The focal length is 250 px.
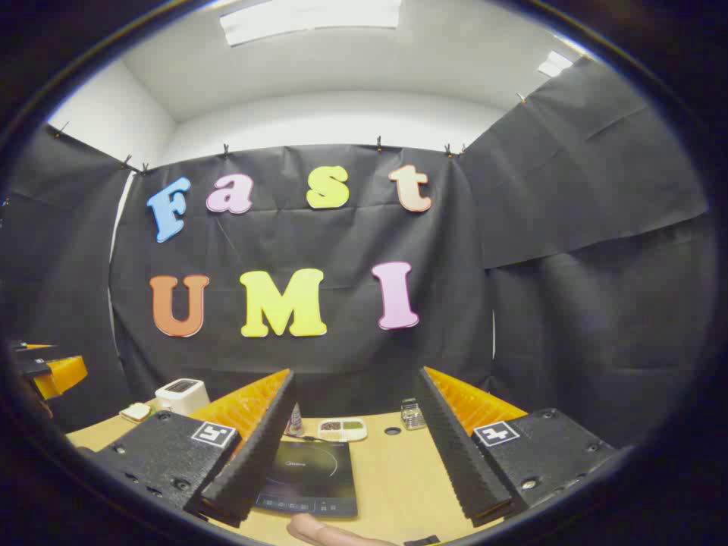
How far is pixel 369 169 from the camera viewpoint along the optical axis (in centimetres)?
116.9

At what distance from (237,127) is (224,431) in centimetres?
184.8

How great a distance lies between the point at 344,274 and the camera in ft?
3.295

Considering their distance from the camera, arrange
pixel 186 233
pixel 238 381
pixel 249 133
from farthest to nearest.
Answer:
pixel 249 133 → pixel 186 233 → pixel 238 381

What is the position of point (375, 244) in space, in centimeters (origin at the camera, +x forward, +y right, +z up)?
(104.1, 5.1, 13.9)

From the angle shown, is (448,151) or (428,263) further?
(448,151)

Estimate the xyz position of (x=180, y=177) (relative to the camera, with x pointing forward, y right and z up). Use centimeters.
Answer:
(97.9, -103.3, 63.4)

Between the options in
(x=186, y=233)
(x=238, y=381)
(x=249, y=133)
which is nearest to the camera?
(x=238, y=381)

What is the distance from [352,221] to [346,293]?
1.223 feet

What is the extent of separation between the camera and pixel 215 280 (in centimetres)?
89.8

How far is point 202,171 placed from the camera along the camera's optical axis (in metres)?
1.005

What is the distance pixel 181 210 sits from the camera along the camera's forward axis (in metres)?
0.926

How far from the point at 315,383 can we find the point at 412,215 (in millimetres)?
938

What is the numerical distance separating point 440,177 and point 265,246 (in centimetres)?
96.5

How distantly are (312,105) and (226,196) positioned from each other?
1.071m

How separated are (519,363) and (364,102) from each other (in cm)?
205.0

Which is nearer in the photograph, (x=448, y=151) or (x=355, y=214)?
(x=355, y=214)

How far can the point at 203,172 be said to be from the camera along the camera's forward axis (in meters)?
1.005

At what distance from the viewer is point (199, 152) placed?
44.37 inches

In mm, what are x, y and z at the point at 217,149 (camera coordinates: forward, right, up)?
(1143, -915, 902)

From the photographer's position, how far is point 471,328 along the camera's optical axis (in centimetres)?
93.8

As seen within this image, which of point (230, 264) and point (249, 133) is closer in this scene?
point (230, 264)

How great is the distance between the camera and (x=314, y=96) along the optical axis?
54.47 inches
